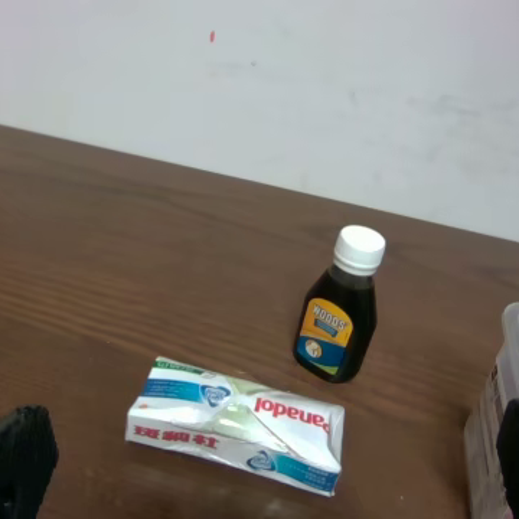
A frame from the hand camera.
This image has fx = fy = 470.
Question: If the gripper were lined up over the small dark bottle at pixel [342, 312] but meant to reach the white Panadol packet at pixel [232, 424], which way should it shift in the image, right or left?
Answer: left

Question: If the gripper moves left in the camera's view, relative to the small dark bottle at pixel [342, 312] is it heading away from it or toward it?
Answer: away from it

